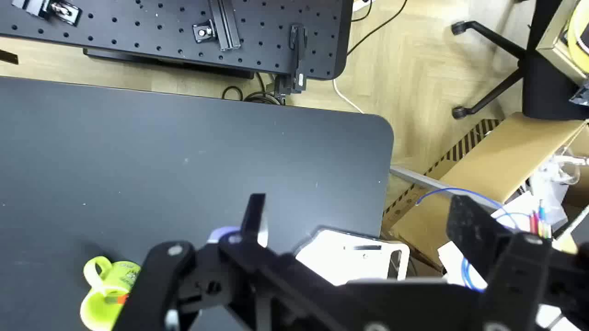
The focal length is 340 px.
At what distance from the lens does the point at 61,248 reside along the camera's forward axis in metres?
0.607

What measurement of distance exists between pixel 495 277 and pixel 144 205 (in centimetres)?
63.8

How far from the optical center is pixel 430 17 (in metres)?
1.658

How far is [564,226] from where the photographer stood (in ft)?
4.466

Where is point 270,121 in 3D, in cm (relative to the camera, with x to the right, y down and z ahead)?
(-5.0, -9.0, 66.5)

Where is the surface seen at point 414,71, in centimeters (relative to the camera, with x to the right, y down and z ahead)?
(59.3, -48.2, 168.8)

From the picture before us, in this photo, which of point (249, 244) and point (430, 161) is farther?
point (430, 161)

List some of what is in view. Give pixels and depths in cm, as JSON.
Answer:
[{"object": "cup", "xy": [94, 315], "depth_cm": 58.2}, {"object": "cardboard box", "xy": [497, 156], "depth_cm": 140.0}]

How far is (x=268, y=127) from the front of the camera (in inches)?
26.23

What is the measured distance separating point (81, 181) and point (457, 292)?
656mm

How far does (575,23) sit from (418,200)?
842 mm

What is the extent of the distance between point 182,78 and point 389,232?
111.6 cm

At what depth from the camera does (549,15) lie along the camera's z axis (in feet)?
3.938

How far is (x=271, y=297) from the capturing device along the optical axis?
9.2 cm

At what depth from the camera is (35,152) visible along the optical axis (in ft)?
1.866

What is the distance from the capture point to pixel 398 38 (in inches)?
64.30

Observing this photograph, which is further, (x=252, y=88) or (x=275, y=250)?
(x=252, y=88)

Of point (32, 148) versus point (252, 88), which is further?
point (252, 88)
